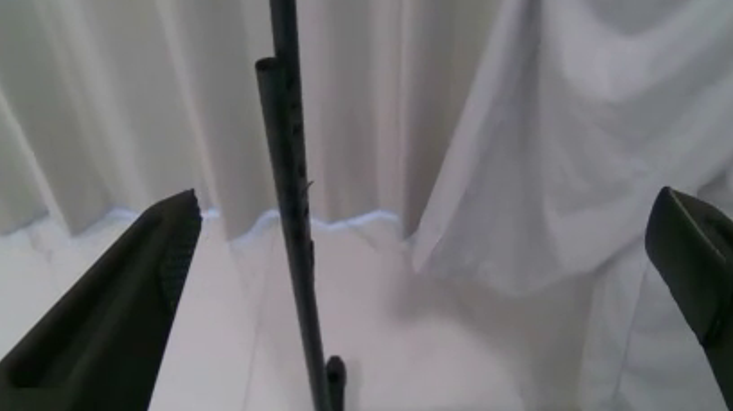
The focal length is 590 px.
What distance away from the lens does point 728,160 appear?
49.3 cm

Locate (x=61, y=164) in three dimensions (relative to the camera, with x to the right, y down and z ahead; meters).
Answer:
(-0.658, -0.089, 1.265)

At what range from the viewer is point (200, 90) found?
1.156 m

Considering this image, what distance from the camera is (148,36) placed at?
43.88 inches

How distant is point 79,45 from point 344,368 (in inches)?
31.34

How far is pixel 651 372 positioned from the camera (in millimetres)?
695

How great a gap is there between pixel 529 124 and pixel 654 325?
27.4cm

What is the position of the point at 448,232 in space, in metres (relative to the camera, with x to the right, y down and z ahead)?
(0.110, 0.037, 0.786)

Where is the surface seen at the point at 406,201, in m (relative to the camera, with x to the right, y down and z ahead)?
(0.093, -0.007, 1.342)

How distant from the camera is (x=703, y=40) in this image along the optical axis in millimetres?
454

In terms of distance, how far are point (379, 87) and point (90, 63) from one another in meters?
0.566

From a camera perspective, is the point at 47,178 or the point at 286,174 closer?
the point at 286,174

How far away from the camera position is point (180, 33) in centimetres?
107.7

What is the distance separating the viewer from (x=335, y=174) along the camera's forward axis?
4.381 feet

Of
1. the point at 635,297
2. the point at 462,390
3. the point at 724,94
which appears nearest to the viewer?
the point at 724,94

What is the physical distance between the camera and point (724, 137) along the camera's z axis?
481 millimetres

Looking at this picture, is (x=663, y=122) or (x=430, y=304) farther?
(x=430, y=304)

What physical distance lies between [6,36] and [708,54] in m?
1.129

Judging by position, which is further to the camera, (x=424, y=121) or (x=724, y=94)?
(x=424, y=121)

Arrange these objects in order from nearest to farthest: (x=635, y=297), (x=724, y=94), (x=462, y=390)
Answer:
(x=724, y=94)
(x=635, y=297)
(x=462, y=390)

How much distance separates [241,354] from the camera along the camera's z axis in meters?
1.135

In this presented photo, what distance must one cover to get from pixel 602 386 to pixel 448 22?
689mm

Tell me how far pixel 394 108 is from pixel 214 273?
0.540m
